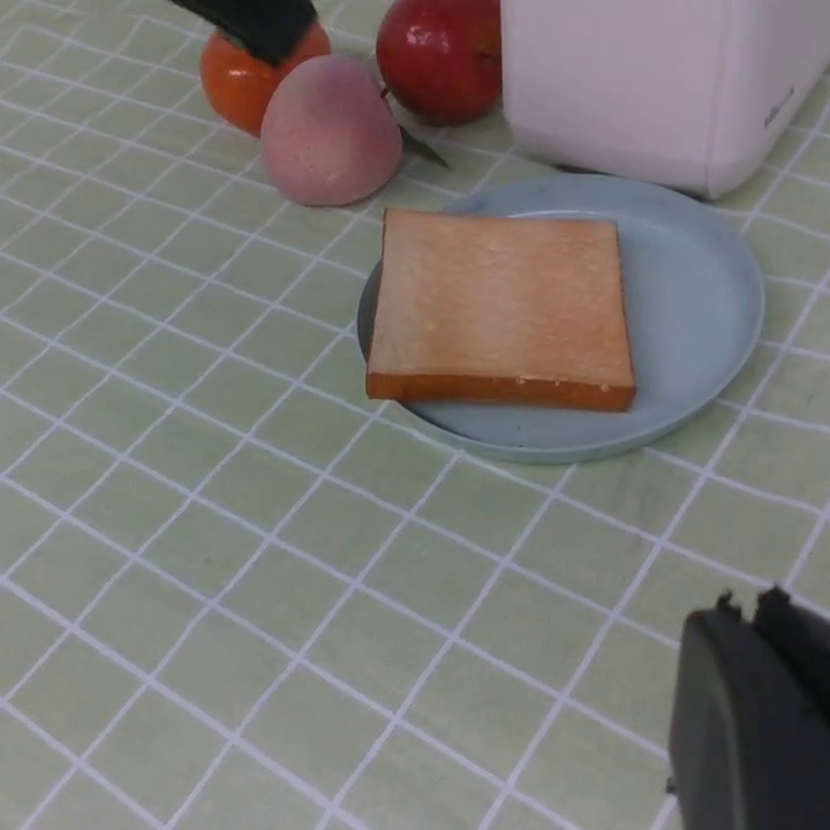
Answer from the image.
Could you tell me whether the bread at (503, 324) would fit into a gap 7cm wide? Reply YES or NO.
NO.
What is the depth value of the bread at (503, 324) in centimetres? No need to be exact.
It's 47cm away.
